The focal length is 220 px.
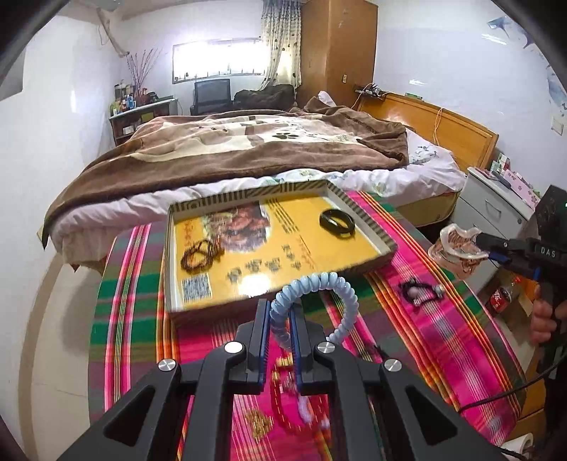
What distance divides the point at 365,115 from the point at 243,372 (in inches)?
71.65

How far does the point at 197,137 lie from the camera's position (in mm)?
852

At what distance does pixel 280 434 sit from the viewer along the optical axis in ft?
0.483

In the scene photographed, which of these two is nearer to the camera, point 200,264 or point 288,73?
point 200,264

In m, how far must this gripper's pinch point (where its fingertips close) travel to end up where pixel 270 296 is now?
0.111

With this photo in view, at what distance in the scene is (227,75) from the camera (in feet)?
6.429

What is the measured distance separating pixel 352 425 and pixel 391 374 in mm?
25

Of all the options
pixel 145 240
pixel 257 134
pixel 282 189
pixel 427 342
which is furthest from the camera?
pixel 257 134

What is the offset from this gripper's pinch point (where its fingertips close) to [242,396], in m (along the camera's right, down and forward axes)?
(-0.037, 0.110, 0.045)

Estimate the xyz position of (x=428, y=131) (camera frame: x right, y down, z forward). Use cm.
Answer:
(108.6, -85.6, 115.7)

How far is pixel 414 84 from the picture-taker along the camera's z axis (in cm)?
117.5

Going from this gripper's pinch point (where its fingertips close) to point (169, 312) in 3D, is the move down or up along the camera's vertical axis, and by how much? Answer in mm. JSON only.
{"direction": "down", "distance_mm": 34}

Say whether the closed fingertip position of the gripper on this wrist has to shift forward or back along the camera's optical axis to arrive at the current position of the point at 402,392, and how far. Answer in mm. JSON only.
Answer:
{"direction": "back", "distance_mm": 82}

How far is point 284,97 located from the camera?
2.048 meters

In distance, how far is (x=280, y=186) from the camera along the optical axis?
1.385 ft

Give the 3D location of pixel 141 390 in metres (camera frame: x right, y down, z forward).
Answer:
(-0.046, 0.047, 0.050)

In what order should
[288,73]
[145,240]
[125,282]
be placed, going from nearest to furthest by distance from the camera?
1. [125,282]
2. [145,240]
3. [288,73]

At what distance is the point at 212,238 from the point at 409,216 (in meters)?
0.833

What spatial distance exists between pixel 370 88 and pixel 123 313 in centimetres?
234.2

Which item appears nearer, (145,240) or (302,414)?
(302,414)

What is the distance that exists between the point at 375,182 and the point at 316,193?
1.246 feet

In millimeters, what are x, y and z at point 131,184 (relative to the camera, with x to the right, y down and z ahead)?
(-454, -193, 529)

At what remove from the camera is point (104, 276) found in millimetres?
266

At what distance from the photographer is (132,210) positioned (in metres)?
0.495

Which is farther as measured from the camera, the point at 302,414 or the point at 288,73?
the point at 288,73

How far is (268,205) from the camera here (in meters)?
0.416

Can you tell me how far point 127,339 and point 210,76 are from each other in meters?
2.853
